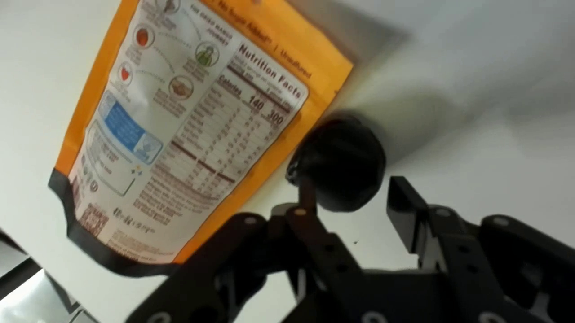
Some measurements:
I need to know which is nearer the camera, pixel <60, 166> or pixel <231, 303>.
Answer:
Pixel <231, 303>
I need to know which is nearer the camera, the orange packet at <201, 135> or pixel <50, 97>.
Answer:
The orange packet at <201, 135>
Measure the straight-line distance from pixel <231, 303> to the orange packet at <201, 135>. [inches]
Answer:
5.0 inches
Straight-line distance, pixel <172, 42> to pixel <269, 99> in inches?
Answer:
2.7 inches
